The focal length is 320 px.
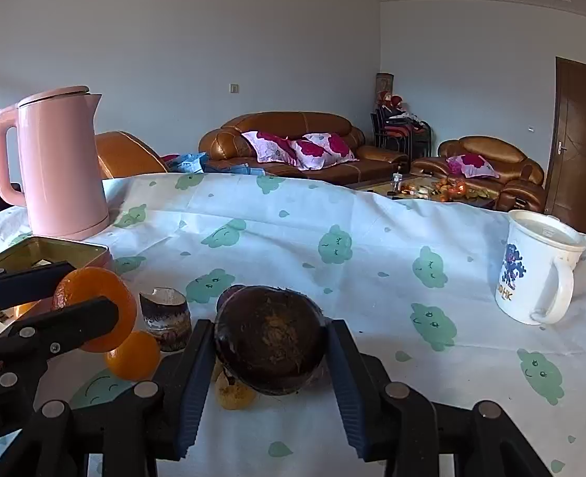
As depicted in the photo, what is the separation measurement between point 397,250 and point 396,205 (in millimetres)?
70

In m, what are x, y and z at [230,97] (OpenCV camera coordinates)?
(-0.577, -1.338, 2.794)

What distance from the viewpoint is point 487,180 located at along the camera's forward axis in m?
2.770

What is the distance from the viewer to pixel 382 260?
0.378 metres

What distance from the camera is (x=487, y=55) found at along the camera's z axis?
301.8 centimetres

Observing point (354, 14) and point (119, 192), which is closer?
point (119, 192)

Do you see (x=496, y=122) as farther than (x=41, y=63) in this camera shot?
Yes

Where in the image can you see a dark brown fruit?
(269,339)

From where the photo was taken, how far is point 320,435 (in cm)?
16.5

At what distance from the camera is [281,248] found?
387mm

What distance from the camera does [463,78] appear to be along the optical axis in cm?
336.0

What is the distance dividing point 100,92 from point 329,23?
9.275 ft

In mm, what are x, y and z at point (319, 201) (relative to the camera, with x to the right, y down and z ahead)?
(37, -51, 437)

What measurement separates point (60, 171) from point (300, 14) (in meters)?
3.618

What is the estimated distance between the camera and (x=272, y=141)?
2.531 metres

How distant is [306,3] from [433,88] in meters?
1.985

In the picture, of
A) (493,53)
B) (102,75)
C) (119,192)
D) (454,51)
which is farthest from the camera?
(454,51)

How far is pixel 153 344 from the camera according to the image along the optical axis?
0.641 ft
